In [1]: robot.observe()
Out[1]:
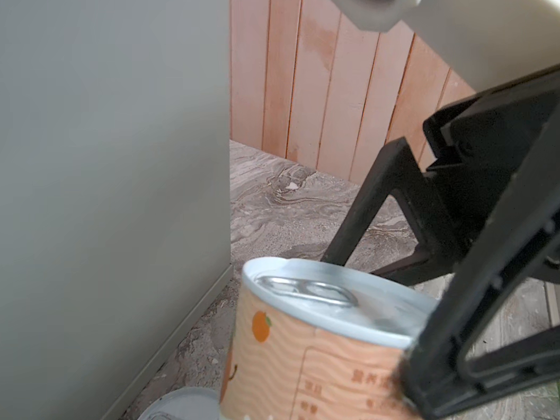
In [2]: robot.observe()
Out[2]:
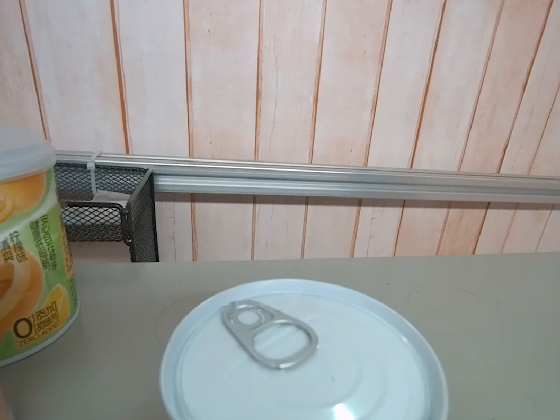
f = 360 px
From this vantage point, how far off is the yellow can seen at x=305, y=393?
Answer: 8.4 centimeters
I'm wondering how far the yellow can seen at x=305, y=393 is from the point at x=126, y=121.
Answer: 38.3 centimeters
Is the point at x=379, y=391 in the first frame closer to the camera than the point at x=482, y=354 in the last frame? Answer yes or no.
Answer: Yes
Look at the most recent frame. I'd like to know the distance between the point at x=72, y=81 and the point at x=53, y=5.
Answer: 6.0 centimeters
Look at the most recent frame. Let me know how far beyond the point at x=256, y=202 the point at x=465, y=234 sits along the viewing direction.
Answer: 7.1 centimeters
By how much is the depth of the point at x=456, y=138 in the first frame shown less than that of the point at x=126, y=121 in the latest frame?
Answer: 26.9 centimeters
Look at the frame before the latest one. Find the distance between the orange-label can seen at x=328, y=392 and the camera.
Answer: 8.1 centimeters
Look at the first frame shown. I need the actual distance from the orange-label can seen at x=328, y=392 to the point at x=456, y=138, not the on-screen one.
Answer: 10.3 centimeters
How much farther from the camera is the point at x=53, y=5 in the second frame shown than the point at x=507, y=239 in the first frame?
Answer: 29.0 centimeters
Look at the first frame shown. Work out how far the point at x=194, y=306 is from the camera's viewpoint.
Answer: 35.9 centimeters
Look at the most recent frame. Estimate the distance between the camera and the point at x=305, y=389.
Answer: 8.5 centimeters
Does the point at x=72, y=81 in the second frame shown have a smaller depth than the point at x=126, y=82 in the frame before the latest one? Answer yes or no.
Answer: No
